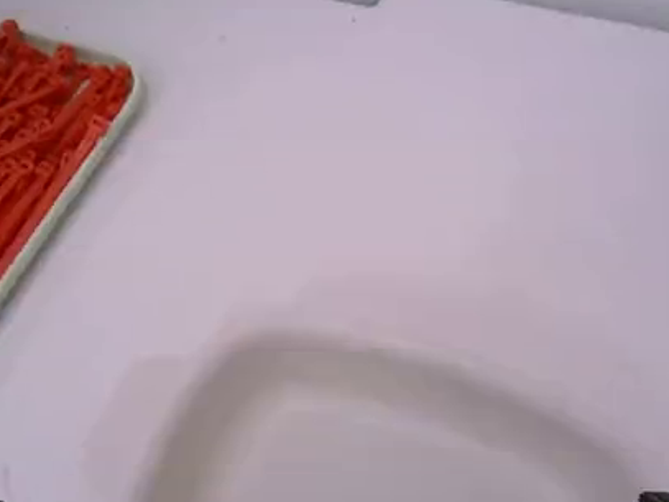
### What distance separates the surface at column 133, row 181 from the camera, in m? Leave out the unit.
0.364

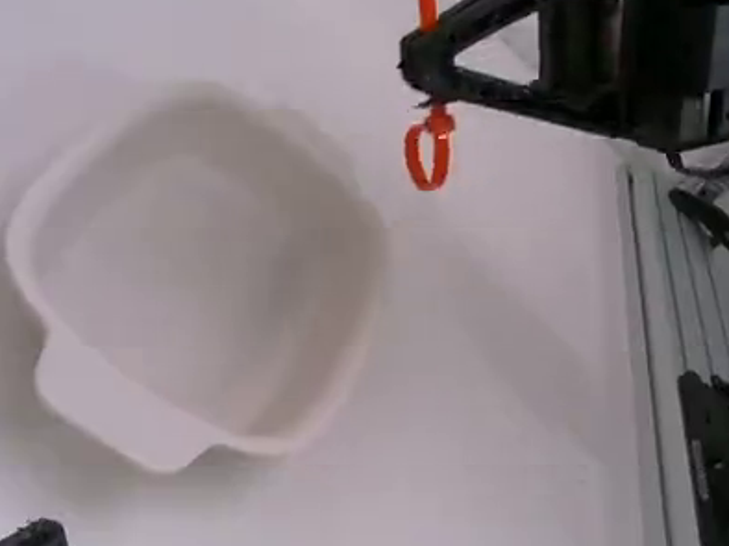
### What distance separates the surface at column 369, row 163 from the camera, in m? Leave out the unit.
0.514

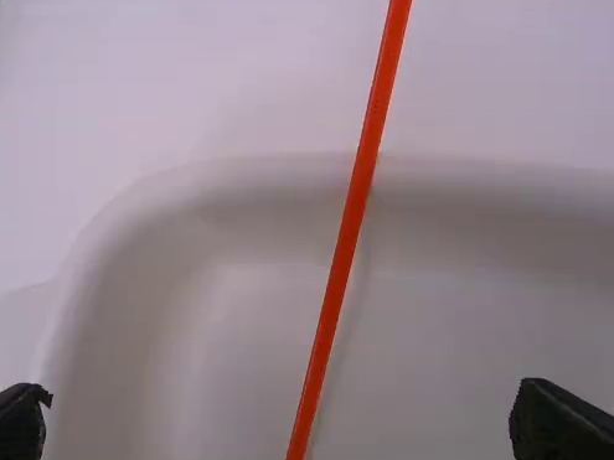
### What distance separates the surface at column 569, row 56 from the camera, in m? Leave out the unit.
0.159

